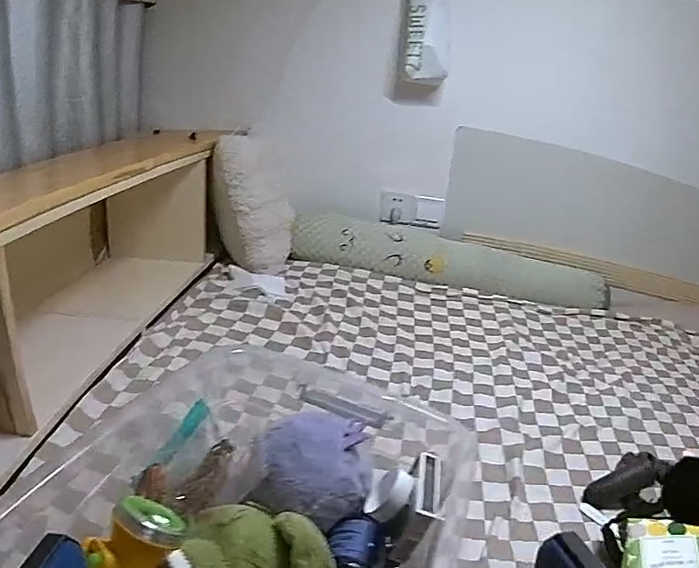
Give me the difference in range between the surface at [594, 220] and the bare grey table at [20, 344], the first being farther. No bare grey table in this image.
Taking depth into account, what's the distance between the surface at [547, 284] and the surface at [248, 27]? 107 cm.
Which is more close to camera, the surface at [279, 374] or the long pale-green bolster at [452, 262]? The surface at [279, 374].
Check whether the camera can see a brown-and-white checkered bedspread. True or false? True.
